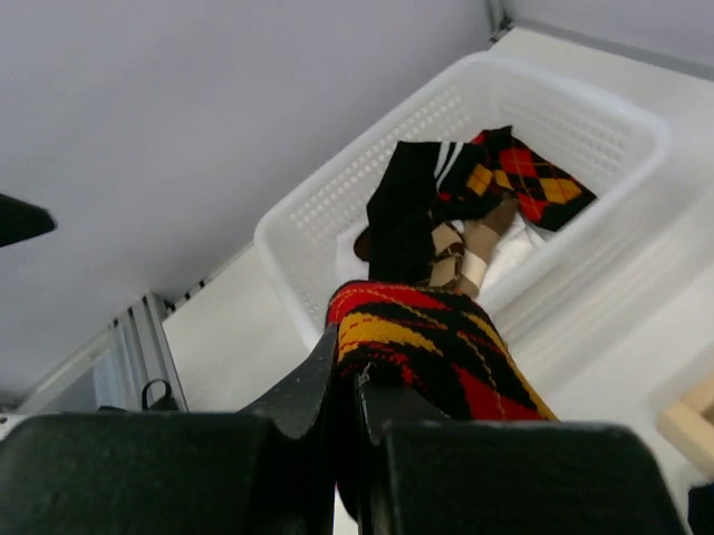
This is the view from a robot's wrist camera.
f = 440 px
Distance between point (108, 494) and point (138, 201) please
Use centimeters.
65.4 cm

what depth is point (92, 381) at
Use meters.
0.649 m

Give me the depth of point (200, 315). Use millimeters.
624 mm

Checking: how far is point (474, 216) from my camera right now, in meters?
0.463 m

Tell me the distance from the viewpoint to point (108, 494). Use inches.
1.2 in

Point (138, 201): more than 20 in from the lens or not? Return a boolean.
true

